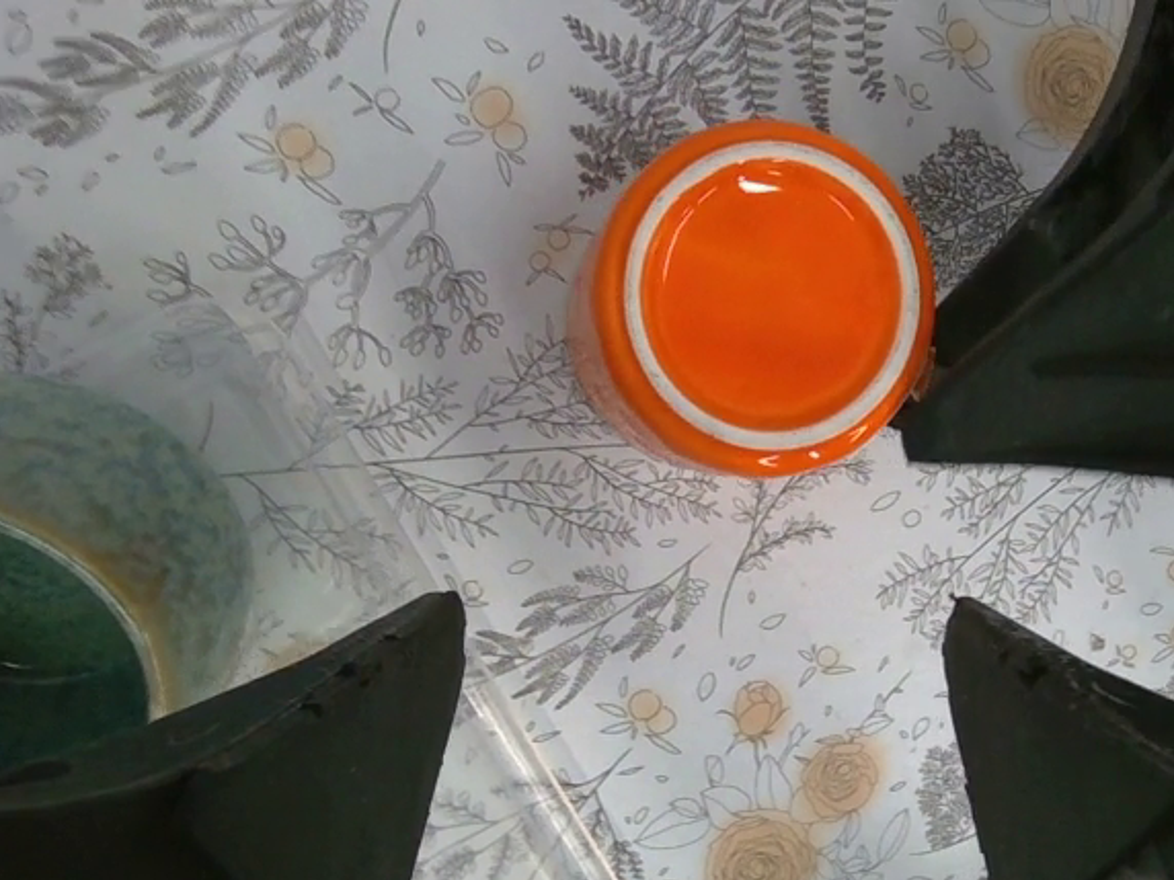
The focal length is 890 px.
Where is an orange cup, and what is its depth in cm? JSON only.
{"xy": [752, 316], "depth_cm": 19.9}
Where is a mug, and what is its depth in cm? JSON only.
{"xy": [105, 501], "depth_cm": 18.3}
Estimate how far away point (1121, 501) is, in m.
0.317
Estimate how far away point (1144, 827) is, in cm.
7.9
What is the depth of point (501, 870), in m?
0.288
